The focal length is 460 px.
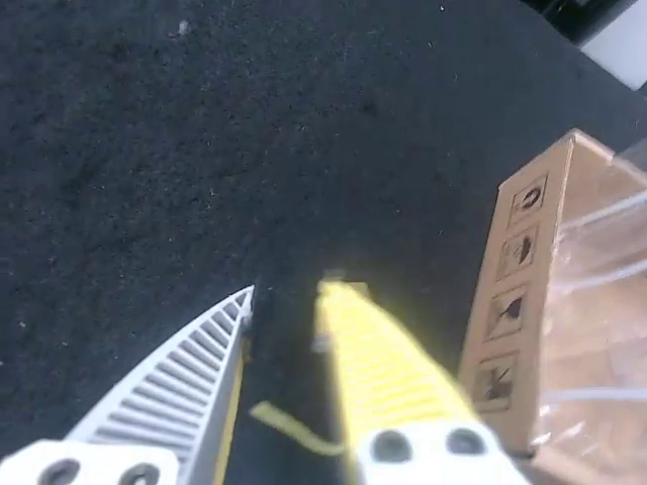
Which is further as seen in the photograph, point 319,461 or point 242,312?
point 319,461

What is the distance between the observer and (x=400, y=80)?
0.902ft

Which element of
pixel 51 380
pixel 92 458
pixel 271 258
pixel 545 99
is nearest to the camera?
pixel 92 458

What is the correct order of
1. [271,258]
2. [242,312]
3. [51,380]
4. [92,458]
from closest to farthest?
[92,458] → [242,312] → [51,380] → [271,258]

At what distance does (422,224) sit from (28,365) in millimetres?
178

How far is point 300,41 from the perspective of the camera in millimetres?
262

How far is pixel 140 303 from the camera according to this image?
0.176m

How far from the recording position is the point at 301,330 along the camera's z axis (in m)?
0.191

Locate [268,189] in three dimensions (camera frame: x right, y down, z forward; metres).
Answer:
(-0.021, -0.022, 0.215)

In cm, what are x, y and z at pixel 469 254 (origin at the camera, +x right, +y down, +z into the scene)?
(8.0, 0.9, 23.6)

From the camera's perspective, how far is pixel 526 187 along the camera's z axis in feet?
0.762

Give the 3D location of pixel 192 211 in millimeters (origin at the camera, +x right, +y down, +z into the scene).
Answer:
(-52, -11, 198)

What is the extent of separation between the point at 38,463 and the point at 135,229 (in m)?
0.128

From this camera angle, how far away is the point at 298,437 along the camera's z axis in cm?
17.4

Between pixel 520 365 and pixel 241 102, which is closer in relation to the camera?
pixel 520 365

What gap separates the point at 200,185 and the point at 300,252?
2.11 inches

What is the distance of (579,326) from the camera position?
0.225 meters

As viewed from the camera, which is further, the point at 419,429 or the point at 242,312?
the point at 242,312

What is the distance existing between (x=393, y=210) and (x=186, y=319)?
0.114 meters

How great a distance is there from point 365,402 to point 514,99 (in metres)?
0.274

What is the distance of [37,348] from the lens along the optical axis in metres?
0.159

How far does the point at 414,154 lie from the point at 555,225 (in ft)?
0.286

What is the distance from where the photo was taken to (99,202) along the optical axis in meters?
0.187
